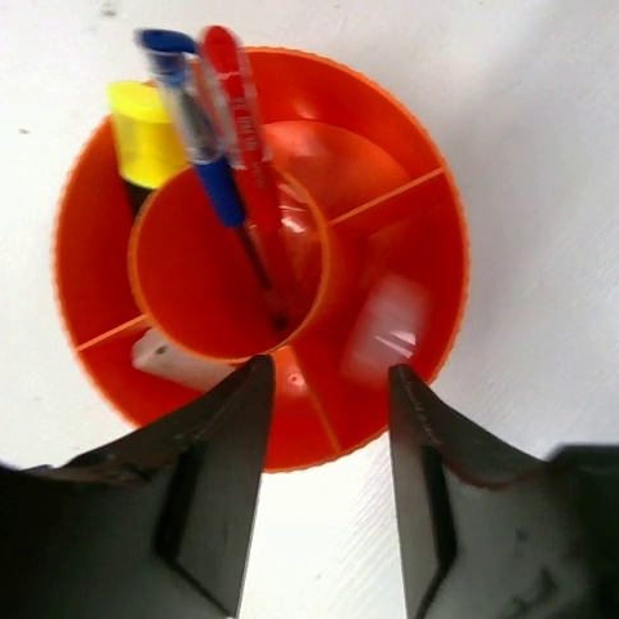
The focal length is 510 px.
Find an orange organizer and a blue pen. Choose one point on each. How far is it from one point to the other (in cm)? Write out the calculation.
Orange organizer: at (372, 212), depth ≈ 17.8 cm
Blue pen: at (165, 48), depth ≈ 11.0 cm
Offset across the image ≈ 5.3 cm
Depth offset = 17.8 - 11.0 = 6.8 cm
Distance = √(offset across the image² + depth offset²) = √(5.3² + 6.8²) = 8.6 cm
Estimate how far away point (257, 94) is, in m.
0.201
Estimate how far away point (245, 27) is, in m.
0.266
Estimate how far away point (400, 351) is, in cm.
19.4
